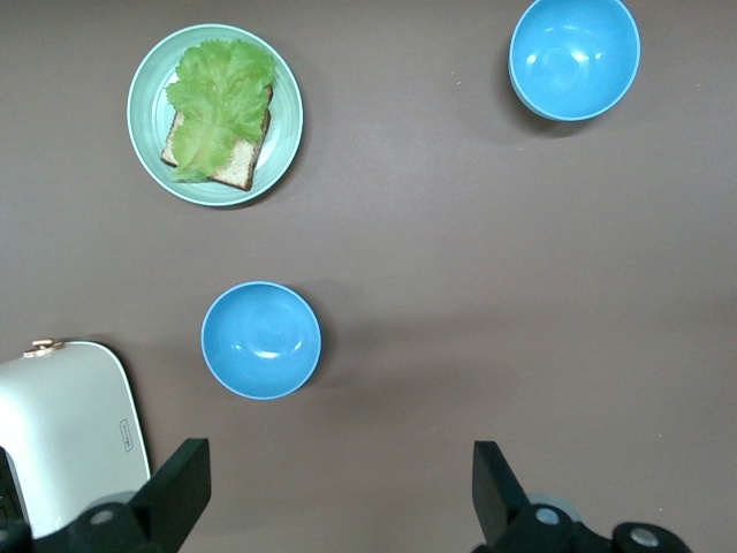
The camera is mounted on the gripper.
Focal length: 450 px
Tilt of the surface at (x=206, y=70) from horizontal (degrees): 11
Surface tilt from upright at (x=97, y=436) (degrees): 0
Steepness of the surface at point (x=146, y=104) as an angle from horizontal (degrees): 34
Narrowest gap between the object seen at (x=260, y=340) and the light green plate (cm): 9.2
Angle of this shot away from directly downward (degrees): 6
